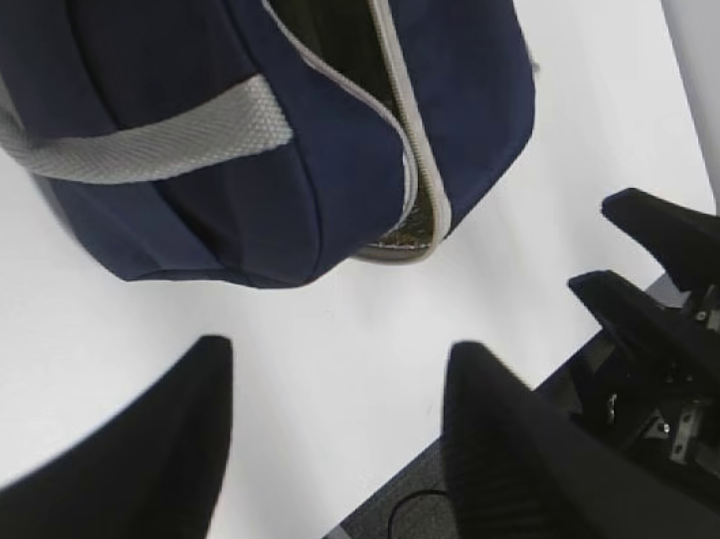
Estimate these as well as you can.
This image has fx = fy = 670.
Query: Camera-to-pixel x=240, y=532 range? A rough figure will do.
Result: 16 in
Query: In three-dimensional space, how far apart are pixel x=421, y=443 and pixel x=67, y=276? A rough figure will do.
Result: 11 in
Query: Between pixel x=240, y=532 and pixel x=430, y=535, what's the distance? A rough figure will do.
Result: 41 in
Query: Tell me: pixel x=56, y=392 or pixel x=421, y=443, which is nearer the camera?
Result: Pixel x=56, y=392
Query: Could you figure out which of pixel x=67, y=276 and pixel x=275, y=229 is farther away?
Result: Pixel x=67, y=276
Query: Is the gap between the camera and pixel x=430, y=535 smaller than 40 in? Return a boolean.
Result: False
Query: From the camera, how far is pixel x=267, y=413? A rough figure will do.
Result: 17 in
